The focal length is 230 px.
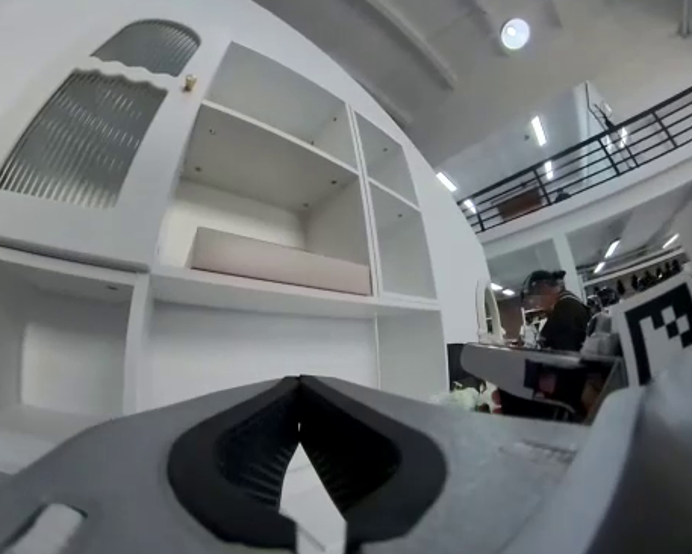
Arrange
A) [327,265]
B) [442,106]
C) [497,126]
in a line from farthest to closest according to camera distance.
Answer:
[442,106] > [497,126] > [327,265]

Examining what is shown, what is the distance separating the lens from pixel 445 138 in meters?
4.506

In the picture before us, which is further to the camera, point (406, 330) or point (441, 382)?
point (406, 330)

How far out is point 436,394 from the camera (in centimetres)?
64.2

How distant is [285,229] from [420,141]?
567.2 cm

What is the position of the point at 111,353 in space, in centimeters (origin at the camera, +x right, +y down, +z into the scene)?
(-45.0, 16.0, 29.6)

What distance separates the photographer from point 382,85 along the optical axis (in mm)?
4174

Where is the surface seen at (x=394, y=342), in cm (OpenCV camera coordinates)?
(16.9, 22.6, 78.1)

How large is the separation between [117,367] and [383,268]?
821 mm

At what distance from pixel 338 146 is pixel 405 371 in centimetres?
75.3

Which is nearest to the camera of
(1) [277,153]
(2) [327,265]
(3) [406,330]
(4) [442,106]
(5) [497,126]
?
(2) [327,265]

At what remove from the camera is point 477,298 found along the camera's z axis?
6.027 feet

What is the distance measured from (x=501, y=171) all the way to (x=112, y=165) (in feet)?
19.232

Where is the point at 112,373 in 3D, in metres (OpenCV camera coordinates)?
(-0.442, 0.199, 0.289)

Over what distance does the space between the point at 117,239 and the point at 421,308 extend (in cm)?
63.4

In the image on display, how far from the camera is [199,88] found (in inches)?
11.20

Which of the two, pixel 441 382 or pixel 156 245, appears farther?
pixel 441 382

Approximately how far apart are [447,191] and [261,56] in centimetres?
214.1

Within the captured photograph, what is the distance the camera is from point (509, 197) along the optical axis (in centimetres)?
435.4

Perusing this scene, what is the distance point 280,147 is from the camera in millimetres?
439

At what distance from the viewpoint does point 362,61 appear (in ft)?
11.780

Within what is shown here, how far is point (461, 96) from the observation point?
4.100 metres
